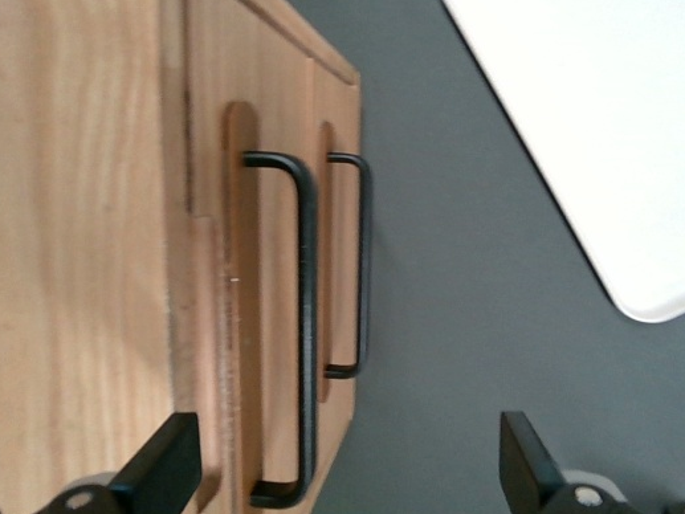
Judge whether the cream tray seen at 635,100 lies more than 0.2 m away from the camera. yes
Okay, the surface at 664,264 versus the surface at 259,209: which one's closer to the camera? the surface at 259,209
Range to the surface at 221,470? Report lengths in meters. 0.225 m
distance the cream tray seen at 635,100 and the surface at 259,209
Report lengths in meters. 0.365 m
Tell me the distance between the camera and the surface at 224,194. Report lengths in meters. 0.219 m
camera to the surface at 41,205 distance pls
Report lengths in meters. 0.200 m
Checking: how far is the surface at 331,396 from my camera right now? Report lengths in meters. 0.418 m
